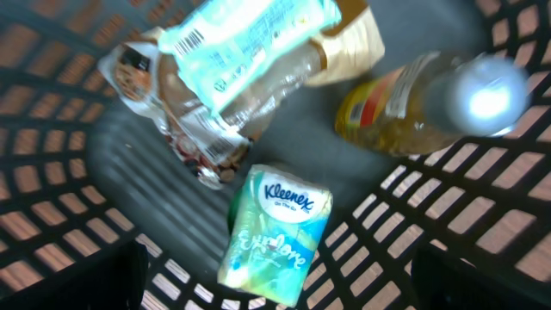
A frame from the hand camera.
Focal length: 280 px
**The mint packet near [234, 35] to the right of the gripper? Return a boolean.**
False

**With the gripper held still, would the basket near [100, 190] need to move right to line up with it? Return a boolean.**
True

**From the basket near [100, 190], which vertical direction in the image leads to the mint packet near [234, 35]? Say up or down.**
up

